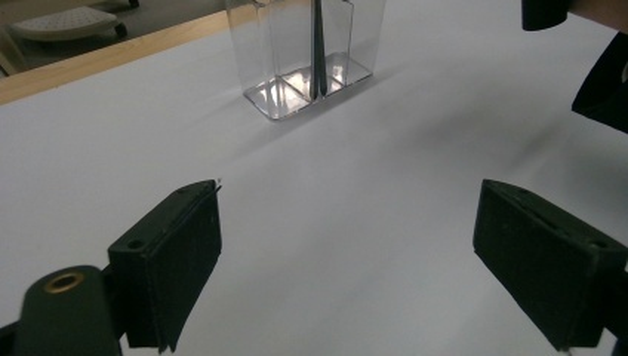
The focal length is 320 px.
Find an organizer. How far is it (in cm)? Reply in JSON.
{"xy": [305, 40], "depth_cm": 24.7}
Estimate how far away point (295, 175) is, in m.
0.25
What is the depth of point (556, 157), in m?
0.26
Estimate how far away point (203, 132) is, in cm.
27.7
